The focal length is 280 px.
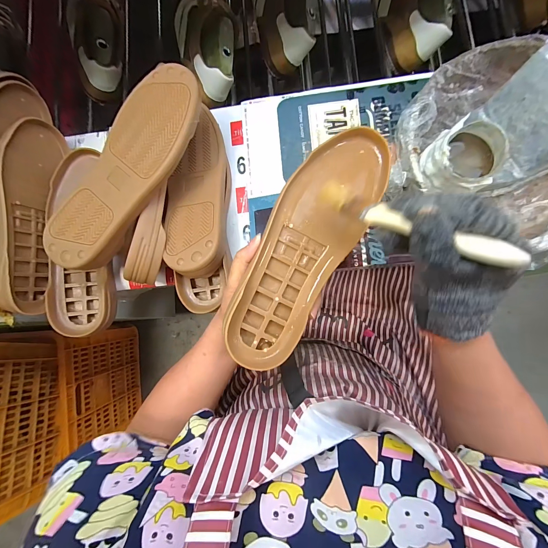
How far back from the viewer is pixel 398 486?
0.643 ft

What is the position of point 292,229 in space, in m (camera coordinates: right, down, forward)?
(0.019, -0.045, 0.284)

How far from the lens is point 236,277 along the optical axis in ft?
0.931

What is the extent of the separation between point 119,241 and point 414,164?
14.50 inches

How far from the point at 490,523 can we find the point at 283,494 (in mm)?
126

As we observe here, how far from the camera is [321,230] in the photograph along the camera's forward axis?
289 mm

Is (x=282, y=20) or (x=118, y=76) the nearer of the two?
(x=282, y=20)

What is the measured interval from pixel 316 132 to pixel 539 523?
0.454 meters

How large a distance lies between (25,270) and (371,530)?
0.476 meters

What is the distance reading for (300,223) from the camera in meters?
0.287

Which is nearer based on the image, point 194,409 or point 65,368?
point 194,409

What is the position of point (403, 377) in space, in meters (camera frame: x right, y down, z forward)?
(0.209, 0.168, 0.442)

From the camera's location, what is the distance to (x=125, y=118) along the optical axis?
1.046ft

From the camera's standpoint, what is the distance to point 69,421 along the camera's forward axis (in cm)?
79.4

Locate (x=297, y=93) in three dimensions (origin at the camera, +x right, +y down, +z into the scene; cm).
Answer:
(3.5, -26.7, 41.8)

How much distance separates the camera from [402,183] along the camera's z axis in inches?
14.28

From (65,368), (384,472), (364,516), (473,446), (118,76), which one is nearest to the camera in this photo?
(364,516)

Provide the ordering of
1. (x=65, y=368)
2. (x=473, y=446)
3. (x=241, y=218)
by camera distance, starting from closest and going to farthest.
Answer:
(x=473, y=446), (x=241, y=218), (x=65, y=368)

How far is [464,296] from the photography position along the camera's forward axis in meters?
0.194

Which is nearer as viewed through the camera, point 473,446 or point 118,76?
point 473,446

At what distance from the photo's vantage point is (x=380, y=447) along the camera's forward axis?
0.744 feet

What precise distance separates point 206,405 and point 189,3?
0.596 m

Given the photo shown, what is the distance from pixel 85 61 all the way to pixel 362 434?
652 millimetres
